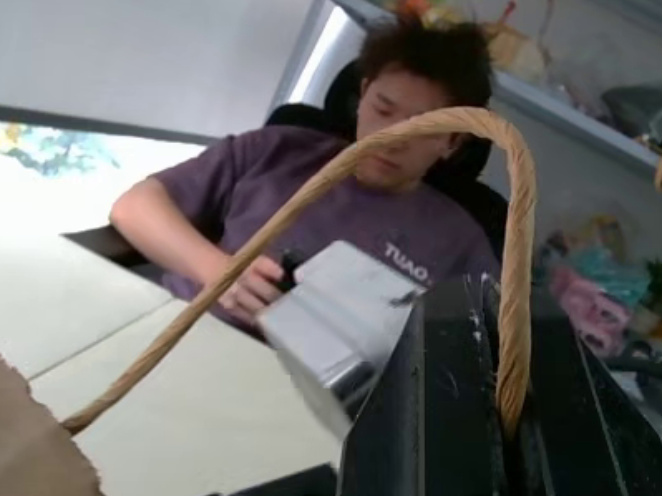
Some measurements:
The camera's distance to point (408, 67) comes out to 940 millimeters.
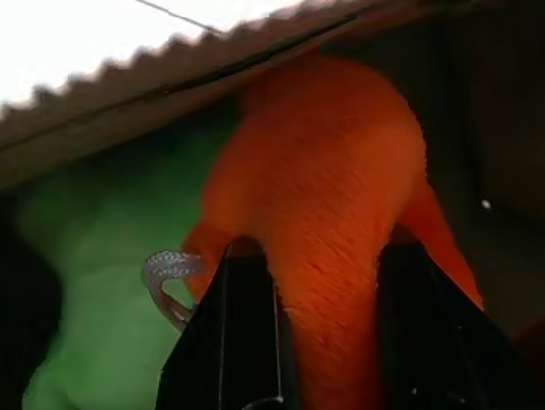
The camera's distance to point (188, 365) comes out to 71 millimeters.
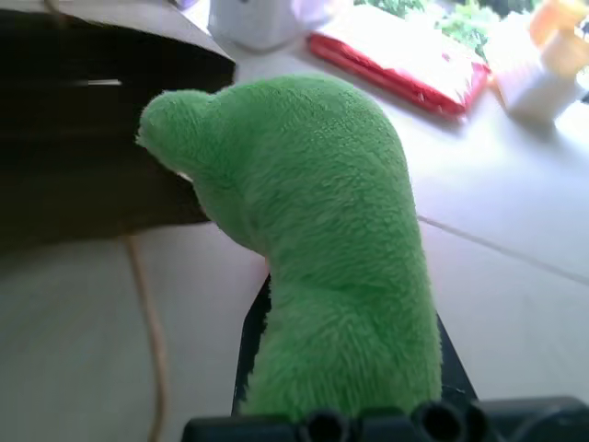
The camera's distance to point (36, 290) comes out to 184 millimeters.
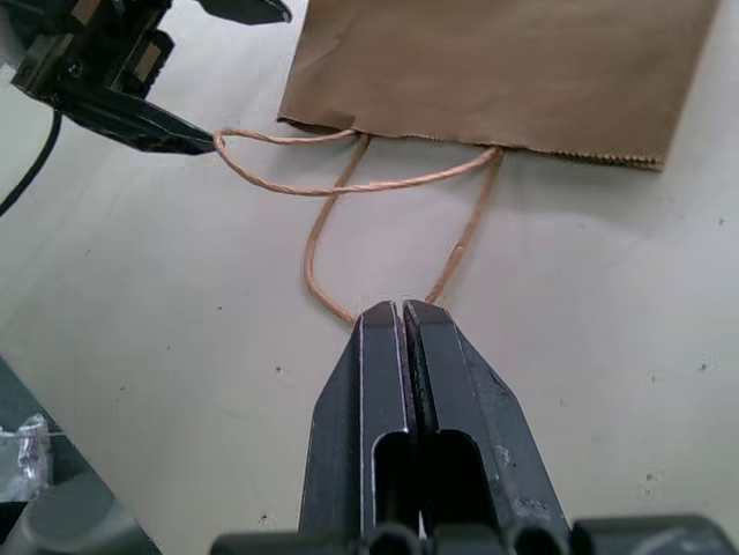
The camera's distance to point (554, 124) comes out to 183 millimeters.
